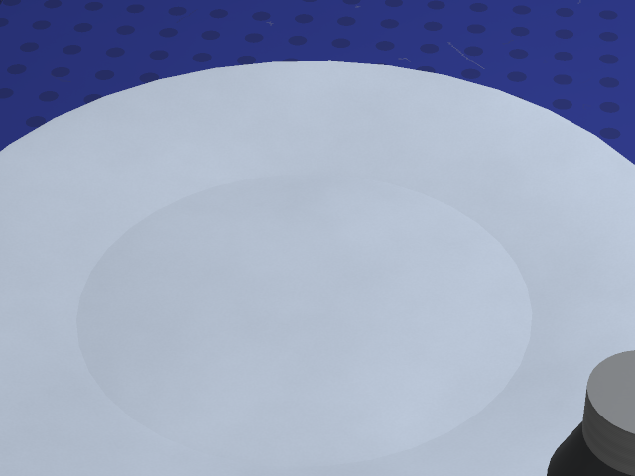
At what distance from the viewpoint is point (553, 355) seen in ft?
1.707

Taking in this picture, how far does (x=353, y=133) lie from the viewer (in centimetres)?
62.0

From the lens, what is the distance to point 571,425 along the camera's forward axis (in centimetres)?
48.5

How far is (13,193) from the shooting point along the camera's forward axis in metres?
0.580

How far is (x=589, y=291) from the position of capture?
21.33 inches

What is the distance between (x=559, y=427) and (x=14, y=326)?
182mm

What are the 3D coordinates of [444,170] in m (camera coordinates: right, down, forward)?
(0.048, -0.026, 0.603)

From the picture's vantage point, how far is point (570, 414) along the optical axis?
0.491 meters

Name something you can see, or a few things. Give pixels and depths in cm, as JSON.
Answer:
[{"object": "plate", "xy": [307, 278], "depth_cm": 55.8}]

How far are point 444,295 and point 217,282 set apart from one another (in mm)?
79

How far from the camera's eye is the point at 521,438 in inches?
19.10

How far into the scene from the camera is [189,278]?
55.9 centimetres

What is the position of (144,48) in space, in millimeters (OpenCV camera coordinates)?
(-75, -82, 693)

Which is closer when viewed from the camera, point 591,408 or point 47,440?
point 591,408

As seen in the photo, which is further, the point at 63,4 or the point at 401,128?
the point at 63,4

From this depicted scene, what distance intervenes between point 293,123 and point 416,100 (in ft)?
0.161

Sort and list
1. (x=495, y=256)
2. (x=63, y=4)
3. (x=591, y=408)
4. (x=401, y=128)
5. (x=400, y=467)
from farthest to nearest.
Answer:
(x=63, y=4)
(x=401, y=128)
(x=495, y=256)
(x=400, y=467)
(x=591, y=408)

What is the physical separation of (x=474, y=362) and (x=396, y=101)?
0.469 ft
